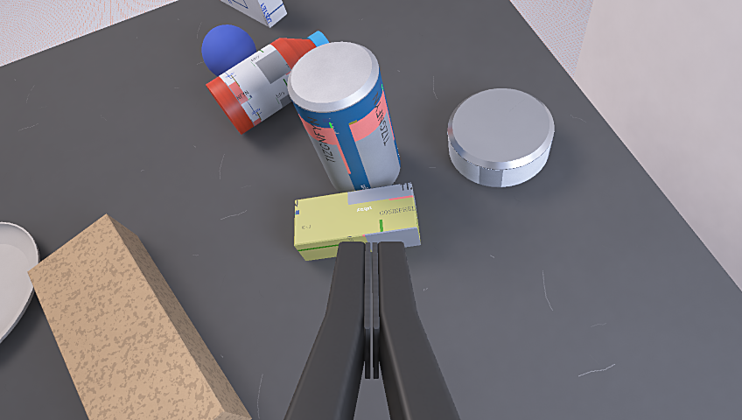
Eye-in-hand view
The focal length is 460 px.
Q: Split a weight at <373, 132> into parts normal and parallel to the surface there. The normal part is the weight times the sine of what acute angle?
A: approximately 0 degrees
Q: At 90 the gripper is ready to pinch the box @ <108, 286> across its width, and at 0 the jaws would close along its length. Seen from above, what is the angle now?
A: approximately 50 degrees
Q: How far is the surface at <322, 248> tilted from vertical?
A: approximately 0 degrees
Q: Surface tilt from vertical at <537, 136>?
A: approximately 90 degrees
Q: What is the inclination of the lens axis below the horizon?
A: approximately 59 degrees
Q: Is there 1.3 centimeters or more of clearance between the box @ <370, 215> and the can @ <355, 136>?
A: no
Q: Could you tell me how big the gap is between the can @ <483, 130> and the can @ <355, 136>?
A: approximately 4.4 centimeters
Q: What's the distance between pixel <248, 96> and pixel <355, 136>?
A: approximately 15.5 centimeters
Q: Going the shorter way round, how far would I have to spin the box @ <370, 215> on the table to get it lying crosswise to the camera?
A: approximately 4 degrees
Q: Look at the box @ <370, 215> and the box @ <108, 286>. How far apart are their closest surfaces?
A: approximately 10.2 centimeters
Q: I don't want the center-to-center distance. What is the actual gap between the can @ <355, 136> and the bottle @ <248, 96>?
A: approximately 7.5 centimeters
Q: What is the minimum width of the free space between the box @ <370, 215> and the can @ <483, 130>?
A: approximately 4.6 centimeters
